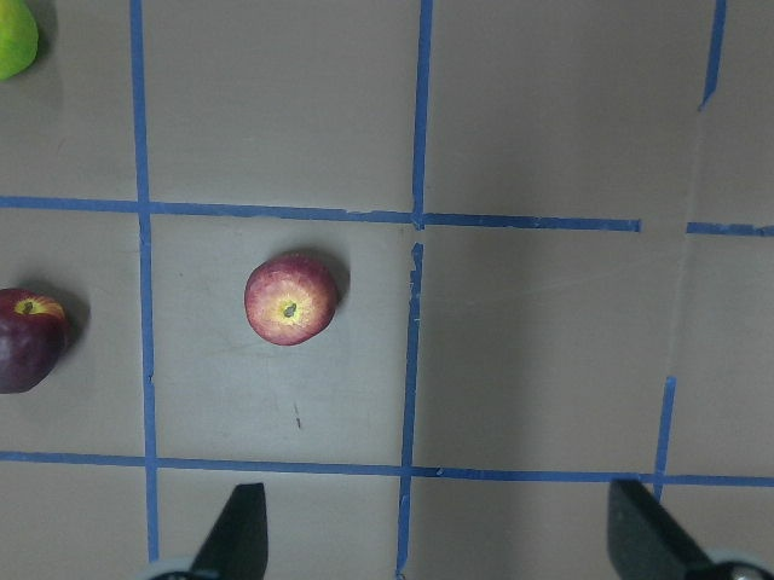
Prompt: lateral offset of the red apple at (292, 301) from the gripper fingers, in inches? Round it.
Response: Looks like 4 inches to the left.

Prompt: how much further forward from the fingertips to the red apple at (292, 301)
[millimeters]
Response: 283 millimeters or so.

